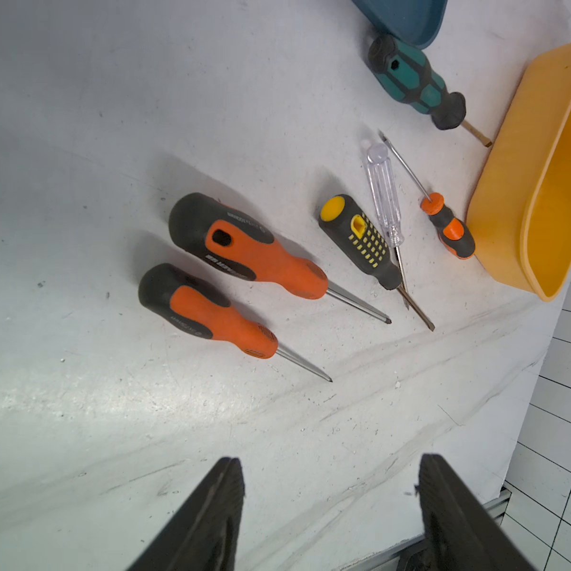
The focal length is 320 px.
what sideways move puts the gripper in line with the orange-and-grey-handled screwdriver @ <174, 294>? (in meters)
Left: 0.067 m.
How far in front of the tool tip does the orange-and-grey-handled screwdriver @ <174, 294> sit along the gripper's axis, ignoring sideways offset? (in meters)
0.066 m.
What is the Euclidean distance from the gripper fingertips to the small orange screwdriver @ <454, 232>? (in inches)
9.8 in.
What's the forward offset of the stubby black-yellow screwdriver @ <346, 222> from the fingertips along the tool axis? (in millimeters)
132 mm.
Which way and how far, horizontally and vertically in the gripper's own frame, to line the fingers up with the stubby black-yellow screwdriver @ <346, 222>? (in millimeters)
Right: 15 mm; up: 31 mm.
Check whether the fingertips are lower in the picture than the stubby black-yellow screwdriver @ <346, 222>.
Yes.
